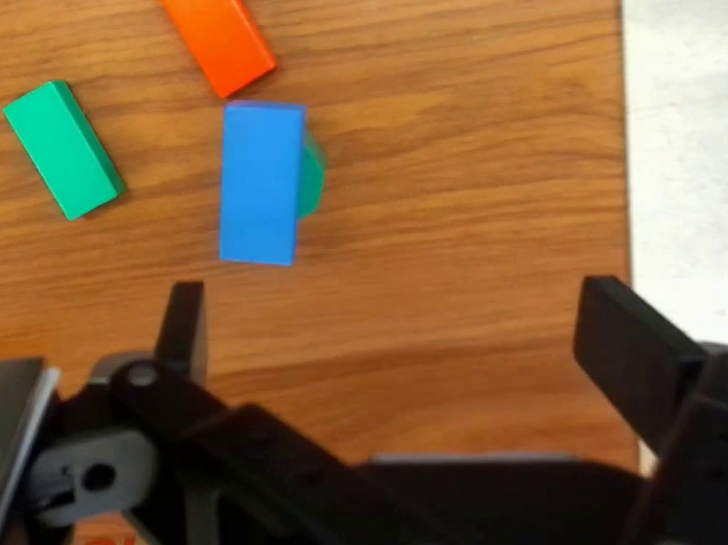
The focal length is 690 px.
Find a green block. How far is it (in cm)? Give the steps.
Location: (48, 120)
Edges: (31, 92), (98, 206)
Size in pixels = √((98 − 31)² + (206 − 92)²) = 132 px
Real size ≈ 6.0 cm
Distance = focal length × real size / size in pixels = 690 × 6.0 / 132 = 31.4 cm
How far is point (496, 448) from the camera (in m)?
0.35
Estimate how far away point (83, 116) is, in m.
0.32
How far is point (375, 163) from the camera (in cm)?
32.4
